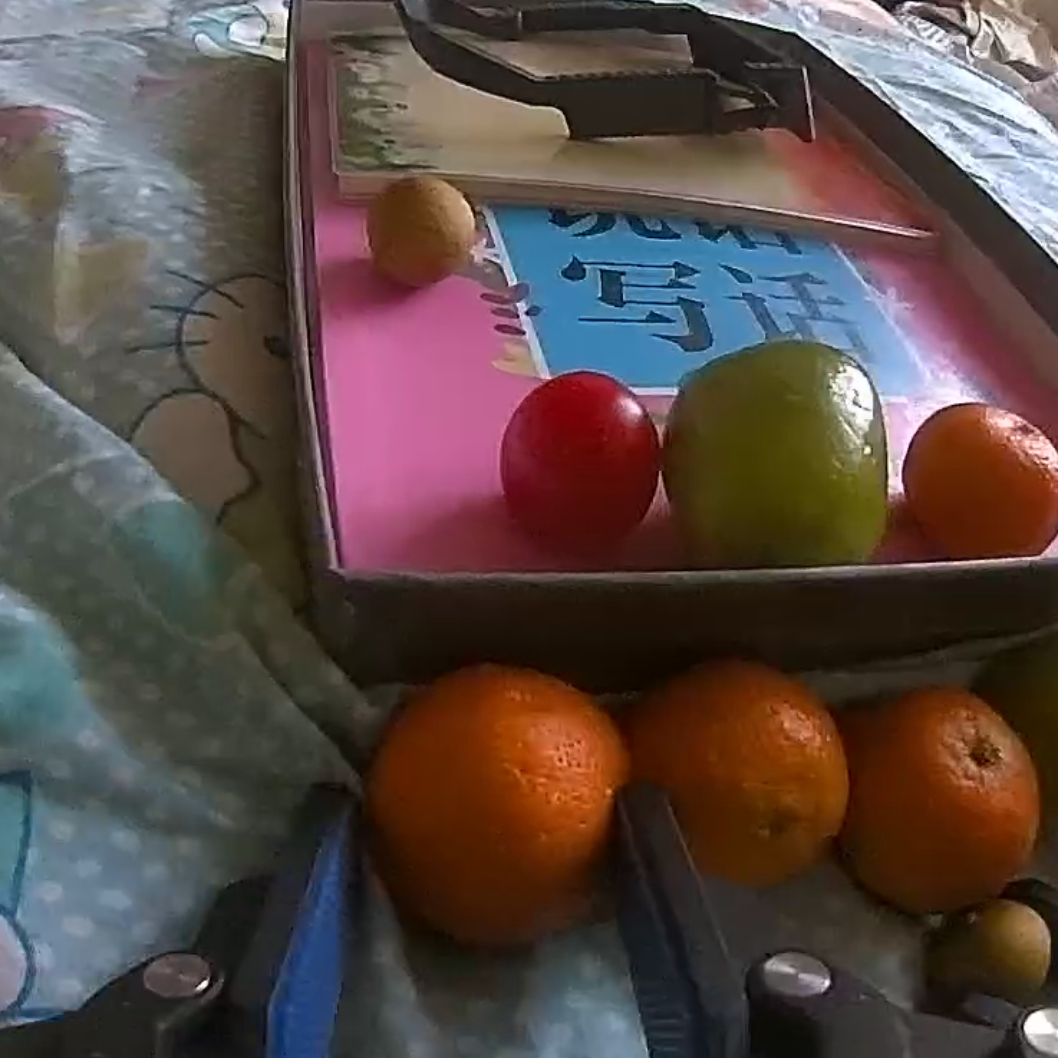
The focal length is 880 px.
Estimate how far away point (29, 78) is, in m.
0.252
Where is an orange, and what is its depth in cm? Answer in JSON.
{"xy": [495, 783], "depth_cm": 10.9}
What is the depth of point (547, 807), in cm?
10.9
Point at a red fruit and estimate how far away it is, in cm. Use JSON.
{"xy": [583, 439], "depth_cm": 14.3}
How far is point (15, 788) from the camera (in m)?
0.104
